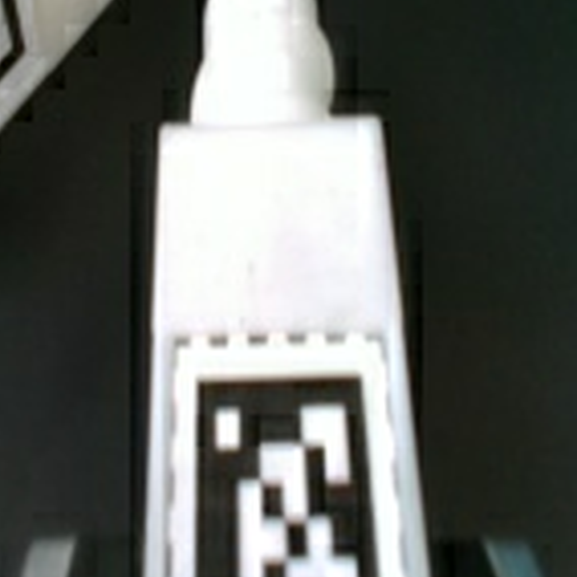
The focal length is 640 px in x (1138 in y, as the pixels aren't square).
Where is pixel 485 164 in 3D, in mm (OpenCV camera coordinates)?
(38, -14, 129)

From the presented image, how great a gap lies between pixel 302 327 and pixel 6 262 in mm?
66

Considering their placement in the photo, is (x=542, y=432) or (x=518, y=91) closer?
(x=542, y=432)

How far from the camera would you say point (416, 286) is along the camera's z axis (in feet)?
0.390

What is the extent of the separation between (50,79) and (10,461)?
0.151ft

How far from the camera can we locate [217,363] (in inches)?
2.71

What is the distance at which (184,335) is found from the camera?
0.228 ft

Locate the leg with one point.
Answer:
(282, 286)

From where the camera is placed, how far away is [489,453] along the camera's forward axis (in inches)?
4.36

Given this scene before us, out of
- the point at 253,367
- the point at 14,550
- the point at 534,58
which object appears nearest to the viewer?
the point at 253,367

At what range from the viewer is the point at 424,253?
121 millimetres

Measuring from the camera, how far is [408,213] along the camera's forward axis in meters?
0.124

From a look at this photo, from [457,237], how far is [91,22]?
7.7 cm

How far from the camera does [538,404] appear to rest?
0.115 meters

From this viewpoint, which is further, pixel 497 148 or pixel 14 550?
pixel 497 148

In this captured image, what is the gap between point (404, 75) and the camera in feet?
0.442

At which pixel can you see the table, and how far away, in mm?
(554,164), 131 mm

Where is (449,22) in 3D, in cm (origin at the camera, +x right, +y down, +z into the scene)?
(3.4, -3.2, 14.1)

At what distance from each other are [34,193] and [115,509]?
0.039m
